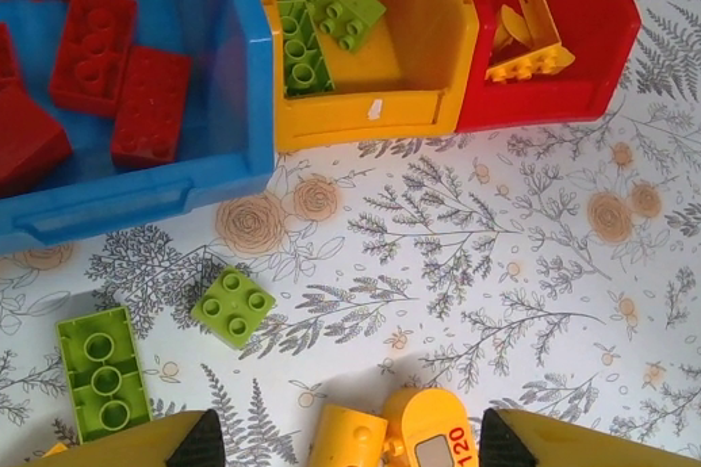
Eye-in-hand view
If a wiper moved rightward across the whole photo, which would it pass later, the square green brick at (x=232, y=306) or the long green brick at (x=102, y=370)?
Answer: the square green brick
If the photo is trimmed a little at a time from the top, which of the square green brick at (x=232, y=306) or the orange-yellow round brick at (x=344, y=459) gets cut off first?
Answer: the square green brick
Which side of the photo, top or bottom, should a crop start from so that the square green brick at (x=232, y=306) disappears before the orange-yellow round brick at (x=344, y=459)?
Answer: top
Scanning the image column by column from left to right, which do you reach first, the square green brick at (x=232, y=306) or the orange-yellow round brick at (x=344, y=459)?
Answer: the square green brick
Tap the long green brick at (x=102, y=370) on its right side, camera view. Does the long green brick at (x=102, y=370) end up farther or closer, relative to the orange-yellow round brick at (x=344, y=459)?
Answer: farther
